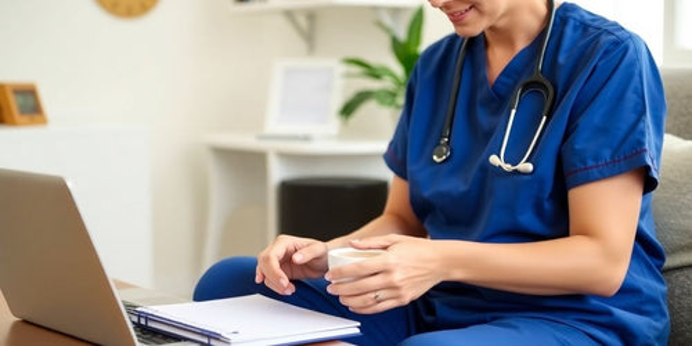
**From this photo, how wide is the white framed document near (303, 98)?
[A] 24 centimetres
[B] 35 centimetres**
A

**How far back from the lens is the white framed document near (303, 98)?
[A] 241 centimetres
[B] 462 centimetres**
B

